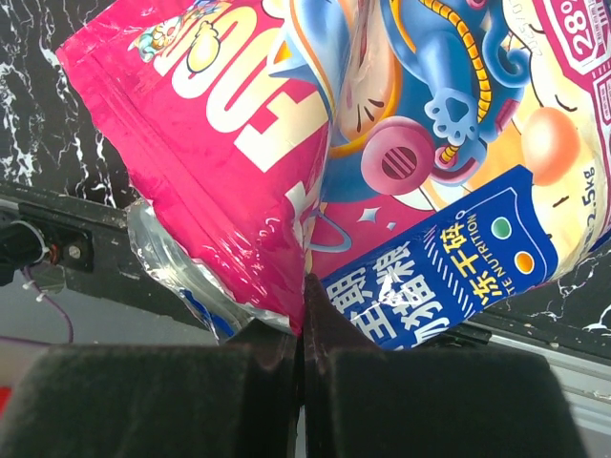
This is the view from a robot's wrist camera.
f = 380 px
Q1. State how much farther from the camera the point at (x=383, y=38) is than the bag at pixel (x=286, y=144).
A1. roughly 1.2in

Q2. Which is at less depth: the point at (x=545, y=163) or the point at (x=471, y=380)?
A2. the point at (x=471, y=380)

Q3. Depth-wise, which is further back, the point at (x=267, y=33) or the point at (x=22, y=270)?
A3. the point at (x=22, y=270)

Q4. Is the separation between the point at (x=299, y=86) and the camera under 2in?
A4. no

Q5. Roughly how far is the bag at pixel (x=286, y=144) from the point at (x=471, y=380) in the actual scene?
A5. roughly 2.8in

Q6. How long would a straight line from the point at (x=545, y=163) to the point at (x=22, y=270) be?
A6. roughly 28.3in

Q7. Report the depth value at the point at (x=254, y=287).
A7. roughly 3.4in

